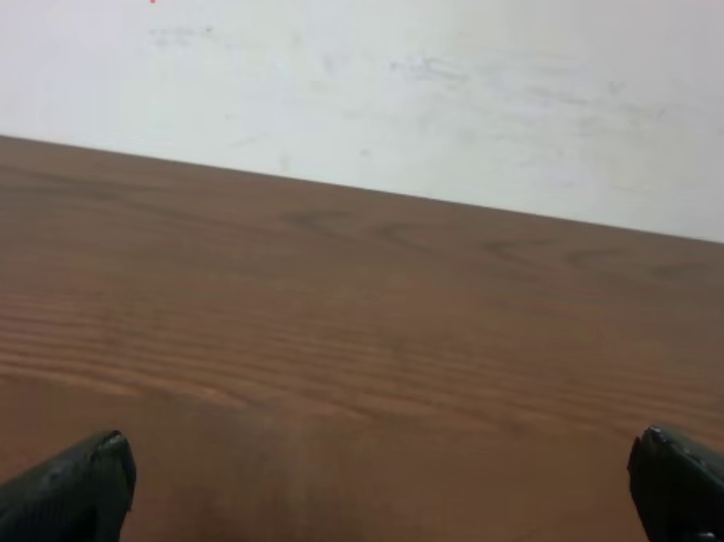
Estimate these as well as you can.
Prompt: distance from camera to the surface at (468, 358)?
Response: 38.5 centimeters

Prompt: Estimate the distance that separates the surface at (498, 0) and the surface at (468, 358).
Response: 35.6 centimeters

Prompt: Identify whichever of the surface at (191, 279) and the surface at (449, 135) lies farther from the camera.
Response: the surface at (449, 135)

Prompt: From this vantage point, how far off is the surface at (585, 251)?
Response: 56.7 centimeters

Prompt: is the surface at (498, 0) further away than 100 centimeters from cam
Yes or no?
Response: no

Prompt: How far does the surface at (305, 292) lie from the point of view of this shot?
Response: 42.5 centimeters

Prompt: How much distance separates the camera from the surface at (465, 355)?
Response: 38.8 centimeters

